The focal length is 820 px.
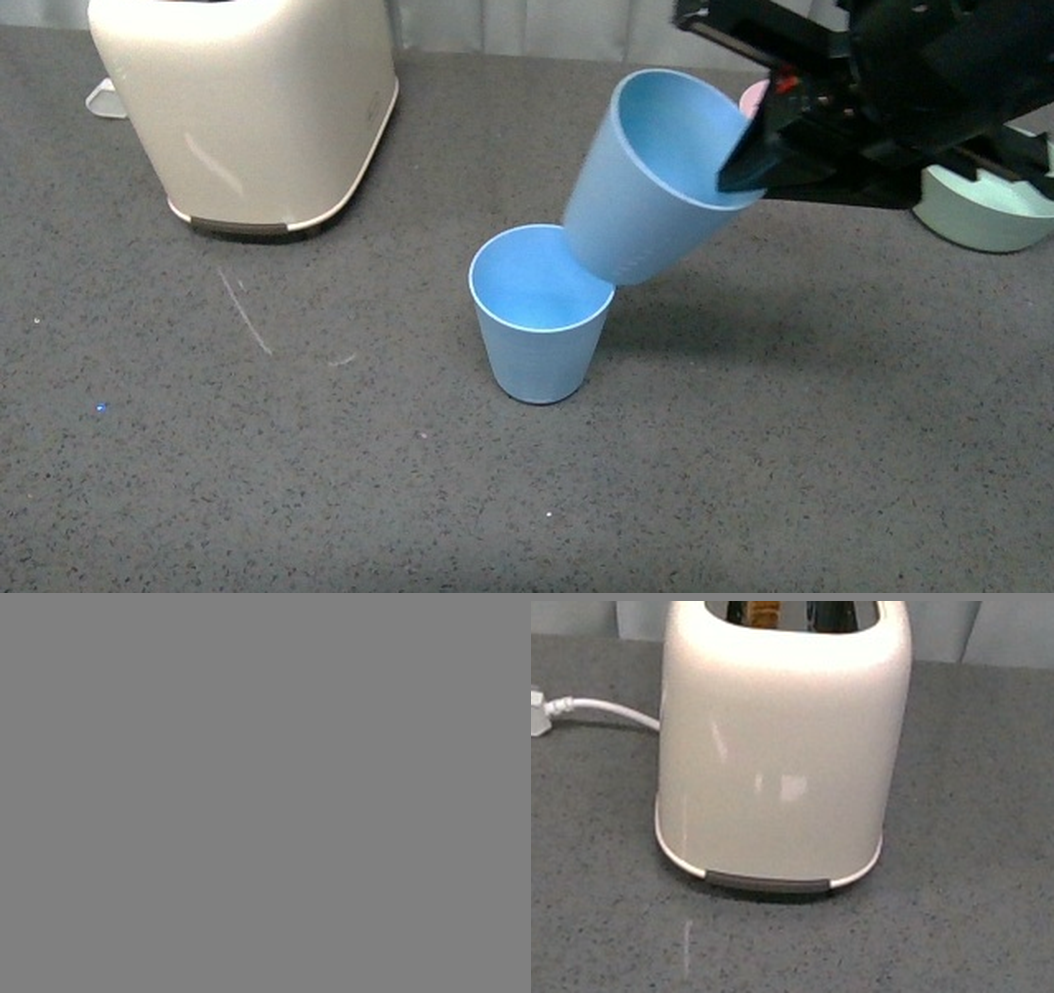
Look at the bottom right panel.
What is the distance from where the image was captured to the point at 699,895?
0.478m

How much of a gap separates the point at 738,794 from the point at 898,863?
0.134m

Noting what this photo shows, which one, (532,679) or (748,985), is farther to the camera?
(532,679)

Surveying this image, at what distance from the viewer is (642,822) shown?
522mm

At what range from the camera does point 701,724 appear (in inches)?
16.07

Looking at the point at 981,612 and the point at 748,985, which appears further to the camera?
the point at 981,612

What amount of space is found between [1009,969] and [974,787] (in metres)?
0.160

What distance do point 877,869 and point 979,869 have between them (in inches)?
2.56

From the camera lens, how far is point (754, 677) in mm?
388

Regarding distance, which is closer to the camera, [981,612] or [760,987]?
[760,987]

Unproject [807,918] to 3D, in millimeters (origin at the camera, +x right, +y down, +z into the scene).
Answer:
(8, 68, 474)

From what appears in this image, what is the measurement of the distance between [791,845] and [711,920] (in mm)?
64

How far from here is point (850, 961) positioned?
45.4 cm

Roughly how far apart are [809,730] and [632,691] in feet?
0.908

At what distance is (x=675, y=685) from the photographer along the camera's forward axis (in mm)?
407

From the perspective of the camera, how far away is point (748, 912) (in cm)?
47.3

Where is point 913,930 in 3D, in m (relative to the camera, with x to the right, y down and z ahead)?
(0.068, 0.075, 0.476)

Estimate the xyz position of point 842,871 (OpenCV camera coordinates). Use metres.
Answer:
(0.028, 0.041, 0.471)

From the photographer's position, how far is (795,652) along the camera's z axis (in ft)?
1.264

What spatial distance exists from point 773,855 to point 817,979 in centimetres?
6.9

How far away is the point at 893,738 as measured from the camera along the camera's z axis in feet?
1.421
